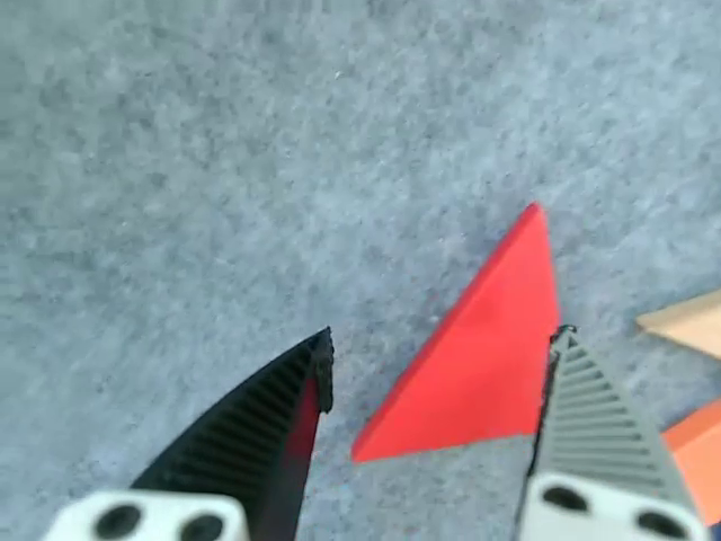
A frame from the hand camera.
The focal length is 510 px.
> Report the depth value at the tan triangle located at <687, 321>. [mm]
134
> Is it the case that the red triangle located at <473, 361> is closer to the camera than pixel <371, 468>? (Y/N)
Y
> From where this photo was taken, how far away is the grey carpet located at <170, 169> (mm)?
134
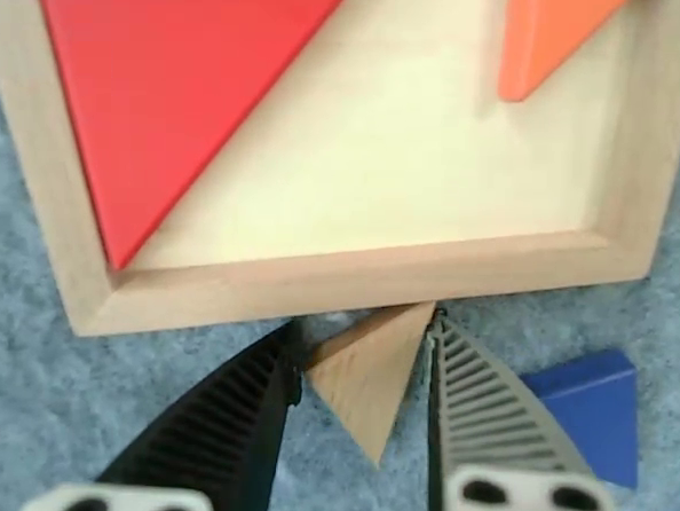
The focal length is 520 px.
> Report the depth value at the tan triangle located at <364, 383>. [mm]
117
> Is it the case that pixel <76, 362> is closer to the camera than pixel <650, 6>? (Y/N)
N
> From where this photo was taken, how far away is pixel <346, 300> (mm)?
106
